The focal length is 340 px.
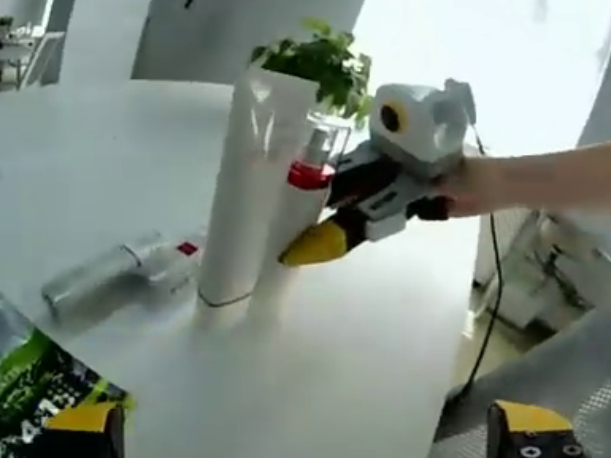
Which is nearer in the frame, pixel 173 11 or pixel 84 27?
pixel 84 27

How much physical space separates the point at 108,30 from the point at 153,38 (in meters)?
1.00

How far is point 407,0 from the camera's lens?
1977 millimetres

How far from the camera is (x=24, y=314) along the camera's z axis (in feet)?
0.59

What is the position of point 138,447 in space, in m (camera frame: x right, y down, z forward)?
(-0.097, 0.123, 0.145)

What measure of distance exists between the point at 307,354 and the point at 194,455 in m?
0.13

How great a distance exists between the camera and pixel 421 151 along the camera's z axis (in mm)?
244

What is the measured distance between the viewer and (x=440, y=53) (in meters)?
2.00

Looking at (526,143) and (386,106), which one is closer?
(386,106)

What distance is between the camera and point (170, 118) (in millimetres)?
699

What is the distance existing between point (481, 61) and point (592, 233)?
1.37m

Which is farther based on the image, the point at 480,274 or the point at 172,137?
the point at 480,274

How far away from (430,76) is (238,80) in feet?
7.77

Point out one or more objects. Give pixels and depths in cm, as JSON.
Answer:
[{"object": "table", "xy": [316, 400], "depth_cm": 22.0}]

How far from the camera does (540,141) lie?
1822 millimetres

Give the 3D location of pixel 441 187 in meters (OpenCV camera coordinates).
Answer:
(0.115, -0.036, 0.267)

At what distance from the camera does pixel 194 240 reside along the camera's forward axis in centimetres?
28.9

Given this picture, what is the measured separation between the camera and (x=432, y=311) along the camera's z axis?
36.9cm
